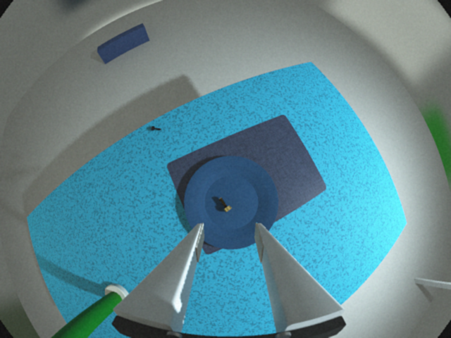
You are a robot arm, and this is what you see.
Question: Need to align with the spot at <242, 236>: what's my horizontal and vertical correction?
Answer: 3.5 centimeters to the right, 17.4 centimeters down

Question: Would moving the gripper 10 centimeters in its pointing direction leave it still before the bolt at <225, 205>?
Answer: yep

Question: Across and up/down, how far is the spot at <227, 258> from where the TCP is pointing?
Answer: 0.1 centimeters to the left, 23.3 centimeters down

Question: Does the direction the gripper faces take it within 5 centimeters of the bolt at <225, 205>?
Answer: nope

Question: how far ahead of the gripper tips is the plate at <237, 193> along its axis
Answer: 29.9 centimeters

Question: How far forward, along the gripper's axis, is the spot at <242, 236> from the tips of the jaws?
Answer: 24.4 centimeters

Question: how much to move the arm left or right and up or down so it lines up with the spot at <184, 156>
Answer: 12.3 centimeters to the left, 1.1 centimeters up

Question: how far do the fingers have to go forward to get to the spot at <184, 156>
Answer: 34.3 centimeters

